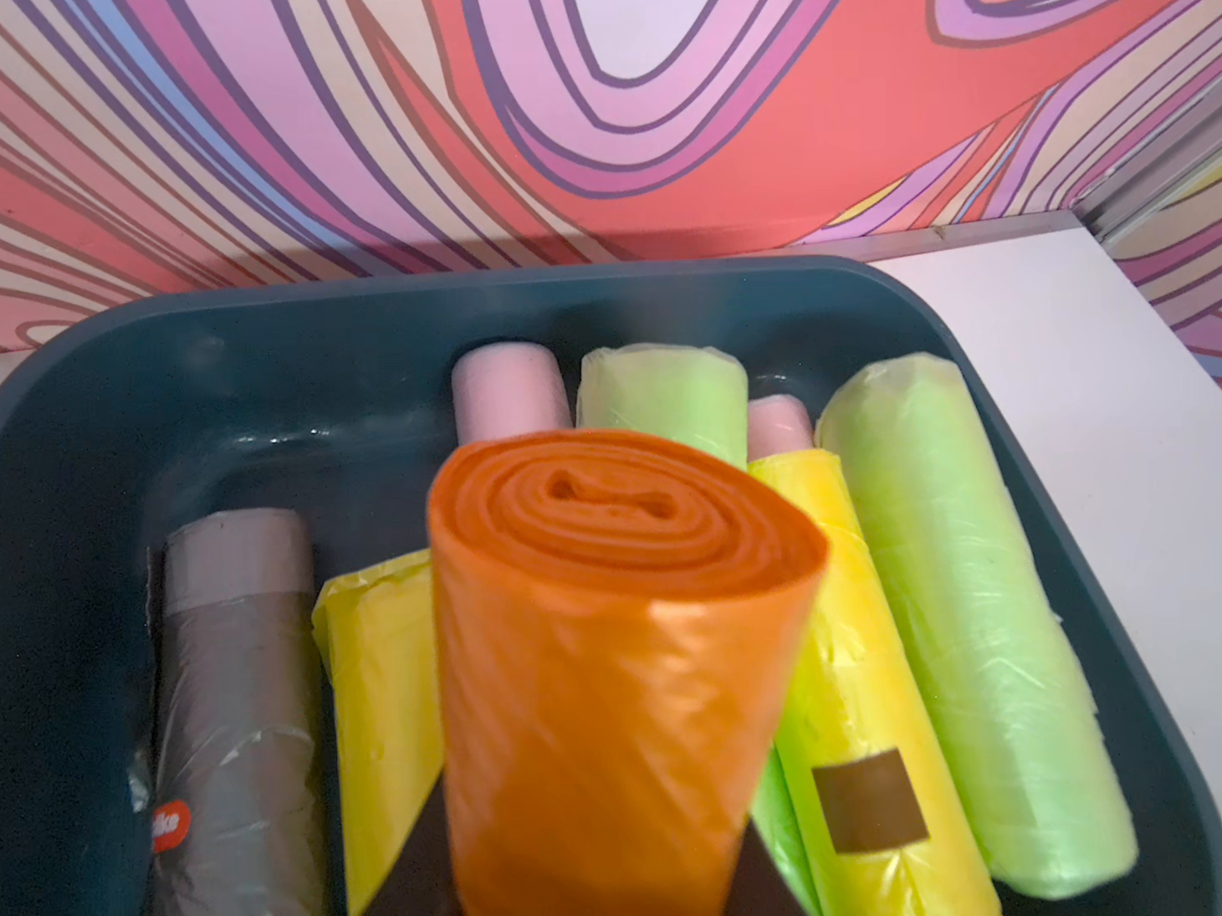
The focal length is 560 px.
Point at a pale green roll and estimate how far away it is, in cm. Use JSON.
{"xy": [673, 392], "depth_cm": 17.1}
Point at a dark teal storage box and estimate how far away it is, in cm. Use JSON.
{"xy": [199, 403], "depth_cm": 21.1}
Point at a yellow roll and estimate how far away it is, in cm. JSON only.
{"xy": [896, 863], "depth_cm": 14.2}
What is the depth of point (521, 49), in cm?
22.6
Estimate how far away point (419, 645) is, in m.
0.174
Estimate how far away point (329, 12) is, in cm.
19.5
